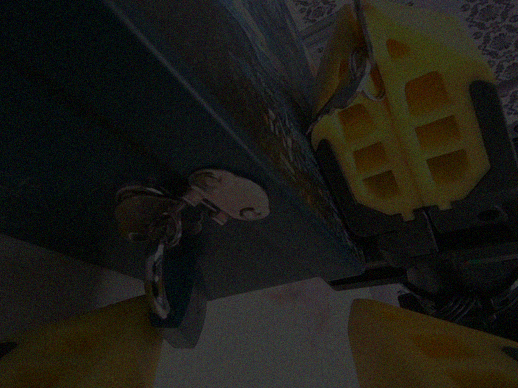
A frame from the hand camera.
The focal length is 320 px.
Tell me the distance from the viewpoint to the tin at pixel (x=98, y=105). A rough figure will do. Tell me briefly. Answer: It's roughly 5 centimetres from the lens.
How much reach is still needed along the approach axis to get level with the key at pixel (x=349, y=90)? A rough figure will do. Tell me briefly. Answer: About 2 centimetres.
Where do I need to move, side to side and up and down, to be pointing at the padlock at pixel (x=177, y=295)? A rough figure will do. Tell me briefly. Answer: The move is 2 centimetres left and 1 centimetre up.
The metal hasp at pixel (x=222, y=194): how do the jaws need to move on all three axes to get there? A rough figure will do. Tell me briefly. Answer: 1 centimetre left, 4 centimetres up and 1 centimetre back to reach the metal hasp at pixel (x=222, y=194).
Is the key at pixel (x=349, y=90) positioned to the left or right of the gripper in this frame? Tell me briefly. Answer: From what I can see, right.
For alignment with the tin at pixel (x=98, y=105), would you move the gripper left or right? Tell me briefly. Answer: Left.
